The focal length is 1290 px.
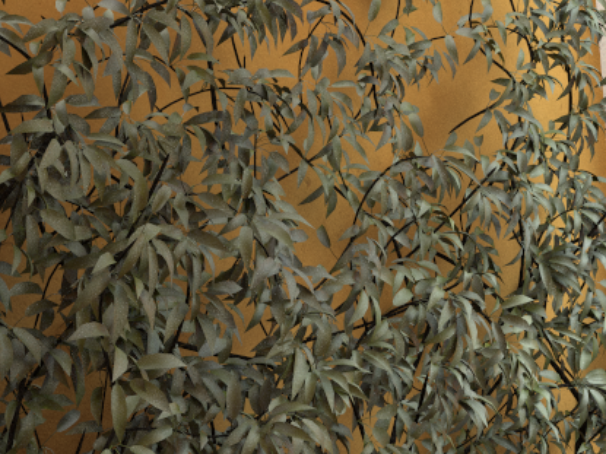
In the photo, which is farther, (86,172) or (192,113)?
(192,113)

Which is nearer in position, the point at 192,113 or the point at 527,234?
the point at 192,113

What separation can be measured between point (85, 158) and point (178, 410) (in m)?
0.45

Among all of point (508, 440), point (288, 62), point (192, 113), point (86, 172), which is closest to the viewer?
point (86, 172)

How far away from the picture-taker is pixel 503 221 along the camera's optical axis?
3.40 m

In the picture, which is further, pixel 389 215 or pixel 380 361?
pixel 389 215

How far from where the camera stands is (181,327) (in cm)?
228

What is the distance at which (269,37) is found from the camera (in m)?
2.87

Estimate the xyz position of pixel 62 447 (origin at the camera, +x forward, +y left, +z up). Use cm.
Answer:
(250, 46, -42)

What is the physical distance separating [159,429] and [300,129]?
1.06m

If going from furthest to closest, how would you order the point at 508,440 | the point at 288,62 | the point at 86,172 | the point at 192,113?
the point at 508,440
the point at 288,62
the point at 192,113
the point at 86,172

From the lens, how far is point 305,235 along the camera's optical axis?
8.91 feet

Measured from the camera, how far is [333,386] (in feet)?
7.50

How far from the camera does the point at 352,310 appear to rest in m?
2.50

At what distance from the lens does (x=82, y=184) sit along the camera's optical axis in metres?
2.33

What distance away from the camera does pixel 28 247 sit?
2.11m

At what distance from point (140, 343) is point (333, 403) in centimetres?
35

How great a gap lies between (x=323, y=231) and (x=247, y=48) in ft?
1.43

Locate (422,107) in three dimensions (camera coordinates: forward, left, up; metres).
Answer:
(3.20, -0.30, 0.30)

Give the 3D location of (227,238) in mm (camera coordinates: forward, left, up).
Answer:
(2776, 162, -25)

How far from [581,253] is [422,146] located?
47cm

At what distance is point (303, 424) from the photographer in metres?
2.32

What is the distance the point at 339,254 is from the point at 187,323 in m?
0.64
